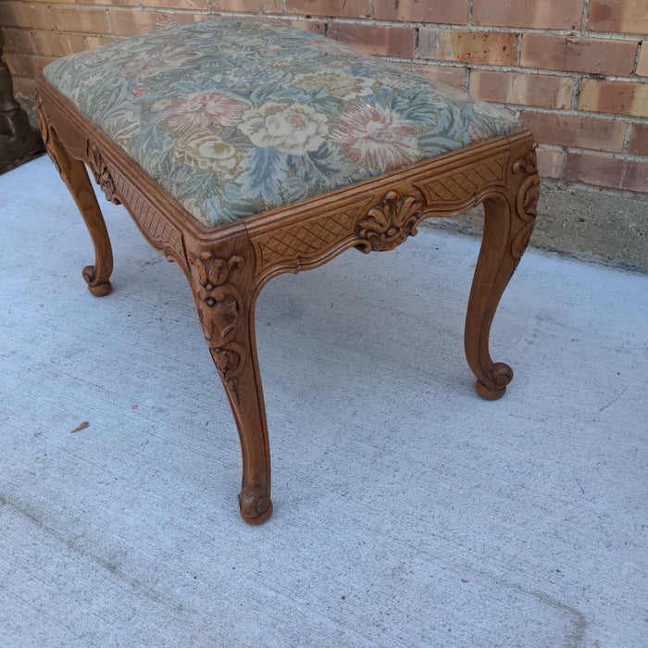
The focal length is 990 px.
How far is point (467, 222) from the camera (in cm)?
210.9
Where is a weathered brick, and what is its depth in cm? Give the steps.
Position in the image: (578, 54)
Opposite edges: (522, 50), (634, 58)
Size in the image = √((634 - 522)² + (58 - 50)²) = 112 px
Actual size ≈ 20.2 cm
Distance = focal length × actual size / size in the image = 990 × 20.2 / 112 = 178.6 cm
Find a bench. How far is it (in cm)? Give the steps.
Position in the image: (281, 177)
Opposite edges: (41, 121), (529, 232)
Size in the image = √((529 - 41)² + (232 - 121)²) = 500 px
Actual size ≈ 67.2 cm
Distance = focal length × actual size / size in the image = 990 × 67.2 / 500 = 133.1 cm
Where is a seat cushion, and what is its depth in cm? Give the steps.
Position in the image: (263, 114)
Opposite edges: (44, 73), (515, 129)
Size in the image = √((515 - 44)² + (129 - 73)²) = 474 px
Actual size ≈ 63.7 cm
Distance = focal length × actual size / size in the image = 990 × 63.7 / 474 = 133.0 cm
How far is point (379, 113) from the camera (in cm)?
131.9
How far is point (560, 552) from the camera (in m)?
1.351
